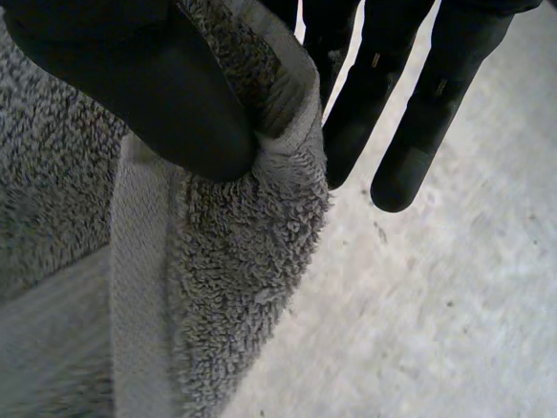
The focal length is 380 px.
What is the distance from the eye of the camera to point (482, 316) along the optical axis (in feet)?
2.222

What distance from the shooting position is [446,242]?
699 mm

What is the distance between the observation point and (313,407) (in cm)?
54.1

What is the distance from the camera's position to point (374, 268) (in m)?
0.636

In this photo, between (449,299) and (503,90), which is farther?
(503,90)

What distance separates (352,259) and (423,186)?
22.3 centimetres

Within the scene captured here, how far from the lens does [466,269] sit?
695 mm

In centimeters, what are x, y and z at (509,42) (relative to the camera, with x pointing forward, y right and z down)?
(94.0, 58.9, -42.4)

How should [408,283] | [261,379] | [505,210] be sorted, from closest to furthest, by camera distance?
[261,379] → [408,283] → [505,210]

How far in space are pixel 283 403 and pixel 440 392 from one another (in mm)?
269

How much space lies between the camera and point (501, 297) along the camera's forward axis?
0.702 metres

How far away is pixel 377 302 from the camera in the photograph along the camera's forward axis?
0.620 m

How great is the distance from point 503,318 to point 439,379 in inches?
7.30

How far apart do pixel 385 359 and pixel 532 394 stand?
298mm

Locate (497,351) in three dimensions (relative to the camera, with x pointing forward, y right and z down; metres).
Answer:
(0.666, 0.387, 0.252)

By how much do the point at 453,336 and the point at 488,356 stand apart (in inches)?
3.06

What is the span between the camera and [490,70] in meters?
0.883

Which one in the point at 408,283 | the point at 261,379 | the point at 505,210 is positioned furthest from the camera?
the point at 505,210

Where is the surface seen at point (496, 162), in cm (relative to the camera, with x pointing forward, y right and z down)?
(80.1, 46.8, -10.1)

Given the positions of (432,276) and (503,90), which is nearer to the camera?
(432,276)

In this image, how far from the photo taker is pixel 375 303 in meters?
0.618

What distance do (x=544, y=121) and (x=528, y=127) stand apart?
2.41 inches

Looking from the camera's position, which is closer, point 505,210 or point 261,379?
point 261,379
